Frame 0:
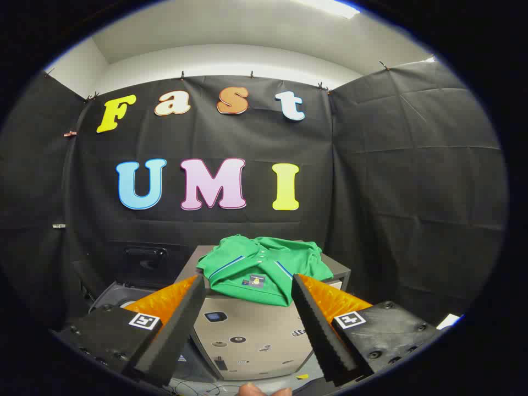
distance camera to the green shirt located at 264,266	35.7 cm
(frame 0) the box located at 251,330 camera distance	32.2 cm
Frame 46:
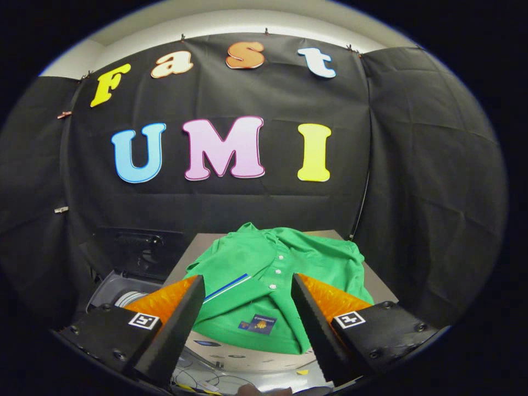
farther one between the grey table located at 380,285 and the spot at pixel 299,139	the spot at pixel 299,139
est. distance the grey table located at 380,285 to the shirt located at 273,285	21.3 cm
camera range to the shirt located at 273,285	22.9 cm
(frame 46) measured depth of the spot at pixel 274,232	42.2 cm
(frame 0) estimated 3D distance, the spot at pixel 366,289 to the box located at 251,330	79.4 cm
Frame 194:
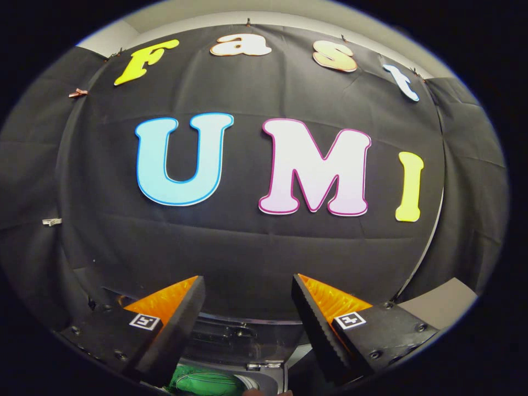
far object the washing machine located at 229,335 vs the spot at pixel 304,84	the spot at pixel 304,84
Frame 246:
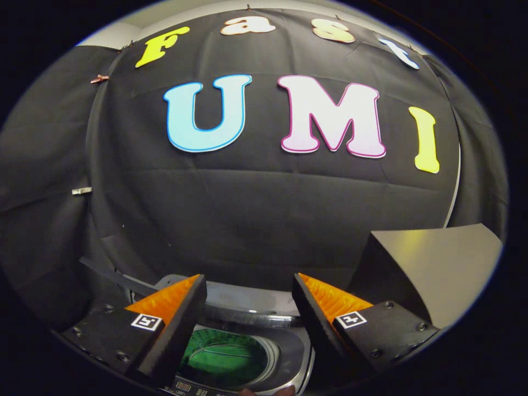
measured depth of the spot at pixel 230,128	52.6 cm
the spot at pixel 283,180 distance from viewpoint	55.6 cm
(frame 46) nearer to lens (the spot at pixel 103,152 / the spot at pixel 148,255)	the spot at pixel 148,255
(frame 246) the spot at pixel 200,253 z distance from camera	64.4 cm
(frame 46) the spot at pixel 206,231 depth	83.8 cm
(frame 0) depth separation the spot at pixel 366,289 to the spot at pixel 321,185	34.0 cm
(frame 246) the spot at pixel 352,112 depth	48.1 cm
